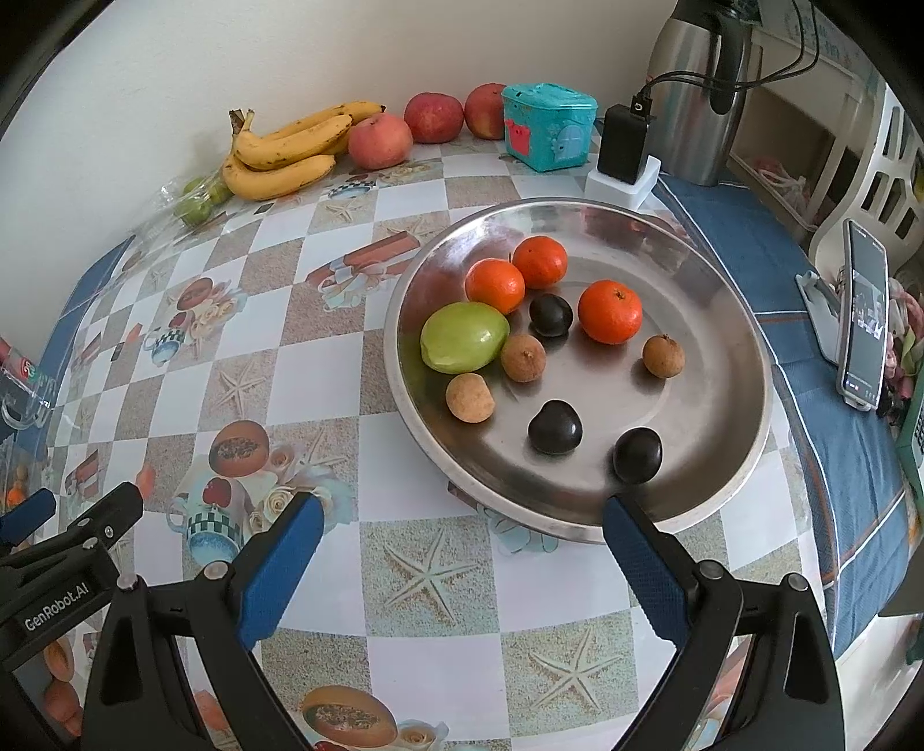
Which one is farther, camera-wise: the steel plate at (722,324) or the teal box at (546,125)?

The more distant is the teal box.

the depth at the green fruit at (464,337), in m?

I'd say 0.179 m.

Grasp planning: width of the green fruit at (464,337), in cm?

It measures about 5.0 cm.

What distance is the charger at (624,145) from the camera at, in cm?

Somewhere near 21.4 cm.

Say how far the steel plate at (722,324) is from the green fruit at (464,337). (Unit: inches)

About 7.0 in.

